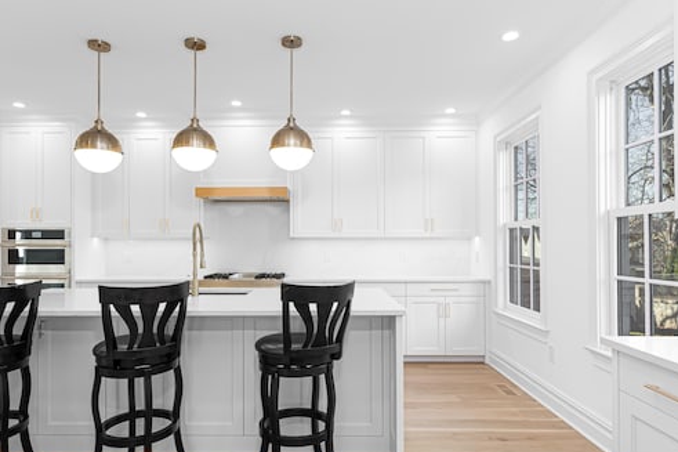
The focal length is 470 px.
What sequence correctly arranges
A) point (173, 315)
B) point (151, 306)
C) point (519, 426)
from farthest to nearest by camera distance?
point (519, 426) → point (173, 315) → point (151, 306)

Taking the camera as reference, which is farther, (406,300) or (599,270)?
(406,300)

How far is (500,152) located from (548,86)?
1.17 metres

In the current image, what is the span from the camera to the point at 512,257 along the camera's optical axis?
4.59 meters

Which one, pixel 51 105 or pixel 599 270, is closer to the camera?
pixel 599 270

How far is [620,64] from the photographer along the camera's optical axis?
2.79 metres

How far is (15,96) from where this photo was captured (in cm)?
442

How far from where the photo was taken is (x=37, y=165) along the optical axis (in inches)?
198

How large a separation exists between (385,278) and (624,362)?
10.9 ft

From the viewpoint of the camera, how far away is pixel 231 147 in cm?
518

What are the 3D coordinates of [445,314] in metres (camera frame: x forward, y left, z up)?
(4.89, -1.10, -0.93)

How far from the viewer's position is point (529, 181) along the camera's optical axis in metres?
4.24

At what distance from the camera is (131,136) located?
520 centimetres

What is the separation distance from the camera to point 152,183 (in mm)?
5171

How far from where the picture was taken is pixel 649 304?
2.67m

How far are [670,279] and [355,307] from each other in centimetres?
165

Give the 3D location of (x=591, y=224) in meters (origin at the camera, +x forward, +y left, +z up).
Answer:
(3.03, -1.60, 0.00)

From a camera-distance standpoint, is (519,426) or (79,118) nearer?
(519,426)

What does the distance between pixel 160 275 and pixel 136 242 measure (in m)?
0.50

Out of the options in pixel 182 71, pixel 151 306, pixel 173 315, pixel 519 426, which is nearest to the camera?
pixel 151 306

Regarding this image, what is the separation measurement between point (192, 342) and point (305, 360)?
822 mm

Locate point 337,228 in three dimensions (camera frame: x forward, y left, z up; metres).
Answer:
(5.19, 0.02, -0.04)

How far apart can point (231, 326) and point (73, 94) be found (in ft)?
10.2
